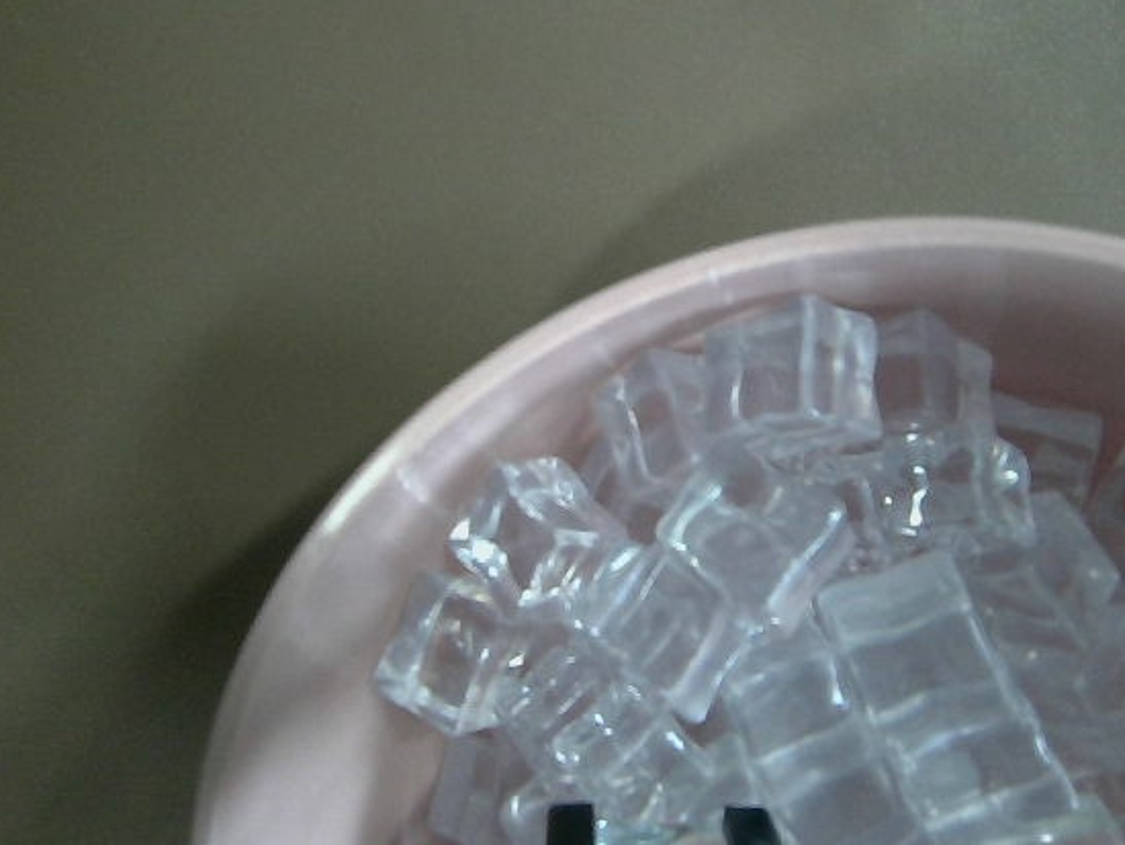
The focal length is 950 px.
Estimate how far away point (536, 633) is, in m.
0.172
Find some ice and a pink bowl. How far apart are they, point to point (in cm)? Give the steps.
Ice: at (444, 659), depth ≈ 17.5 cm
Pink bowl: at (1109, 324), depth ≈ 14.0 cm
Gap in the image plane ≈ 12.0 cm
Depth gap = 17.5 − 14.0 = 3.5 cm
Distance = √(gap in the image plane² + depth gap²) = √(12.0² + 3.5²) = 12.5 cm
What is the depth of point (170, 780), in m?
0.235
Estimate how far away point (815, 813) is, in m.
0.164
